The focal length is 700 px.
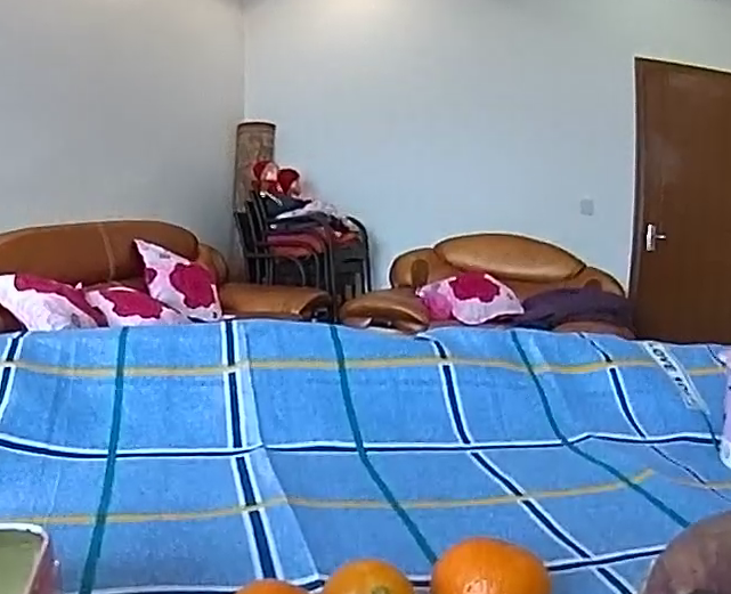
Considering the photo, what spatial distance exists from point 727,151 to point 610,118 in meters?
0.773

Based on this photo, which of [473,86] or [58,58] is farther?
[473,86]

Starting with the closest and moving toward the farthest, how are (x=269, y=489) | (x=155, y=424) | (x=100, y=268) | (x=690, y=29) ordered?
(x=269, y=489), (x=155, y=424), (x=100, y=268), (x=690, y=29)

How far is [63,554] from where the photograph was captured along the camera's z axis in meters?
0.273

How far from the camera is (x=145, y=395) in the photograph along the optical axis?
44.1 centimetres

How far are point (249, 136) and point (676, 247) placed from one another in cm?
285.3

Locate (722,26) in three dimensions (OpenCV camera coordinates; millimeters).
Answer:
(2349, -1884, 3897)

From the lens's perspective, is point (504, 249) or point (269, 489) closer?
point (269, 489)

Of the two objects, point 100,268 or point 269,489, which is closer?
point 269,489

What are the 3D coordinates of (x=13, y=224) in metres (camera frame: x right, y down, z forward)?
(-1.512, -0.388, 2.796)

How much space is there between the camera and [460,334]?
21.79 inches

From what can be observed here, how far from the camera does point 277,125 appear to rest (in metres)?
4.669

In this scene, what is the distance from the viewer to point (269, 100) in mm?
4676

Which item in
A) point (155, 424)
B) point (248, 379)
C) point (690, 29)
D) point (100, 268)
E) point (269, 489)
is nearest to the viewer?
point (269, 489)

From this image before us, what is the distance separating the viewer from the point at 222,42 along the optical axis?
14.568 ft

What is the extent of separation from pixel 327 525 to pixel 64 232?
284.5cm

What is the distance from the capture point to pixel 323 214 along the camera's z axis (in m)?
4.161

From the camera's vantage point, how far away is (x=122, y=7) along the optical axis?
3.465 meters

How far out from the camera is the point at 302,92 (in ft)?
15.133

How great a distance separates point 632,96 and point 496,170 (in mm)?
1039

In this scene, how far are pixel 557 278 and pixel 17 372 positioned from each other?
369.9 centimetres

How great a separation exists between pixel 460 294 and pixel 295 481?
322.9cm

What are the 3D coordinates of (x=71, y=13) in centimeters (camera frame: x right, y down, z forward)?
(-135.1, -150.6, 308.4)
